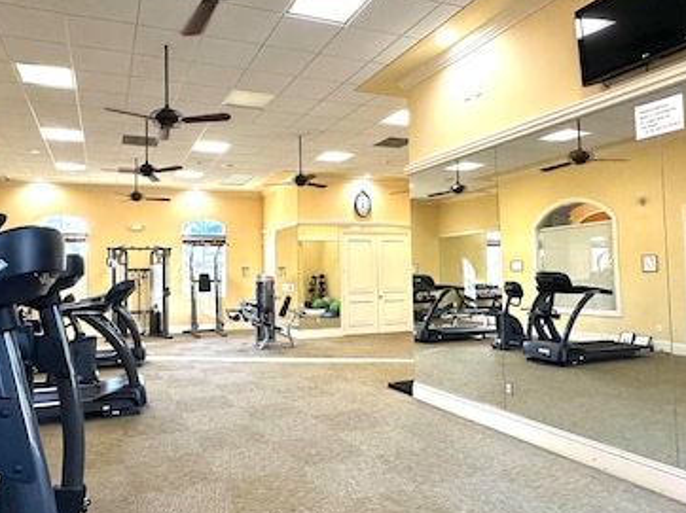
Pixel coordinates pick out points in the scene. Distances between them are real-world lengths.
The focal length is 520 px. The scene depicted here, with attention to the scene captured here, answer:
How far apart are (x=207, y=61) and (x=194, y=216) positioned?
23.7ft

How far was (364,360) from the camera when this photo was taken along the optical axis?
805 cm

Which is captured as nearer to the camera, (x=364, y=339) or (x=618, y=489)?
(x=618, y=489)

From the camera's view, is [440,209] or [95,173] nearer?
[440,209]

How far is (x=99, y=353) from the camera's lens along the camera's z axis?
7147mm

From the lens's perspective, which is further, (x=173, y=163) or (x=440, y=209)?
(x=173, y=163)

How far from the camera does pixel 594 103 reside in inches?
151

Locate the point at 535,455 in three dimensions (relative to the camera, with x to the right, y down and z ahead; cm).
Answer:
(136, 144, 400)

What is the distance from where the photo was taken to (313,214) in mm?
10983

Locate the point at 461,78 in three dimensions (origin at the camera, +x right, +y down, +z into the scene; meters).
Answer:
(1.08, -1.68, 5.08)

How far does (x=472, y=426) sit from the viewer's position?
4.68 meters

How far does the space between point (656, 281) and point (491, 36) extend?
2375 mm

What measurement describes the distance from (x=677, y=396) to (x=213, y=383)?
15.1ft

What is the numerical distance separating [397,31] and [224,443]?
3.81 metres

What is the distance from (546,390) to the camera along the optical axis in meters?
4.84

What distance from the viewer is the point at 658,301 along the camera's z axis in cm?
407

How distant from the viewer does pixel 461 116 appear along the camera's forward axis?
505 cm

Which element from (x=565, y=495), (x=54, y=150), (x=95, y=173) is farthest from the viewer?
(x=95, y=173)

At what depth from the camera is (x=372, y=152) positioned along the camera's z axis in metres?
9.20

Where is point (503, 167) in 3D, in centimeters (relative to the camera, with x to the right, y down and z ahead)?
(143, -82, 500)

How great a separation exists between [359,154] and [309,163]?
3.46ft

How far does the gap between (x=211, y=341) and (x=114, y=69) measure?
6147 millimetres

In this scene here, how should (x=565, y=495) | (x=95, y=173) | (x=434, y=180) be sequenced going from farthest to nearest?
1. (x=95, y=173)
2. (x=434, y=180)
3. (x=565, y=495)
